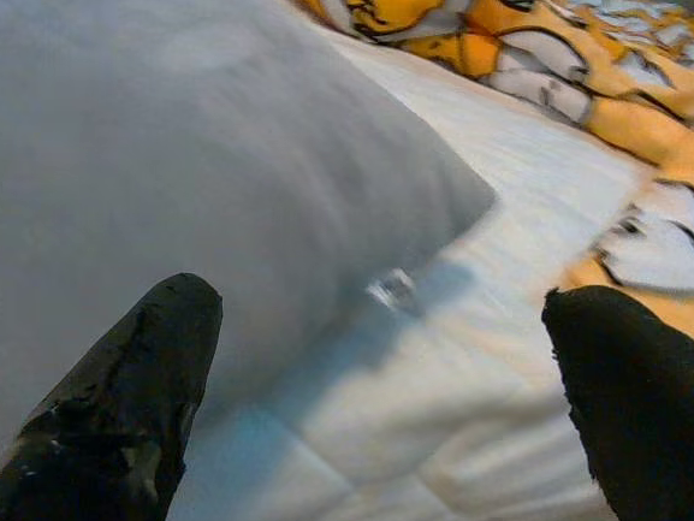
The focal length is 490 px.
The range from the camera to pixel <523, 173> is 45cm.
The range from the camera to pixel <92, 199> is 15cm.
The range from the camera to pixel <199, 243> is 16cm.
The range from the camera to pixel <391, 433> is 26cm.
